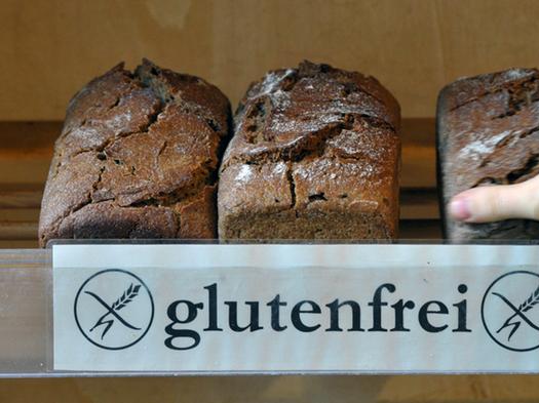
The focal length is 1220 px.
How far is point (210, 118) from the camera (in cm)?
78.5
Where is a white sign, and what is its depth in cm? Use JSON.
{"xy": [319, 310], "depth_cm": 67.4}
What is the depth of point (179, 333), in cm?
67.5
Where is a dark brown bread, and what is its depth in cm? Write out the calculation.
Location: (137, 159)
Endpoints: (42, 245), (215, 87)
Span in pixels = sqrt((215 - 42)^2 + (245 - 87)^2) = 234 px
Physical span ≈ 14.1 cm
Depth = focal length * physical span / span in pixels = 1220 * 14.1 / 234 = 73.5 cm
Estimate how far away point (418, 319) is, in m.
0.68
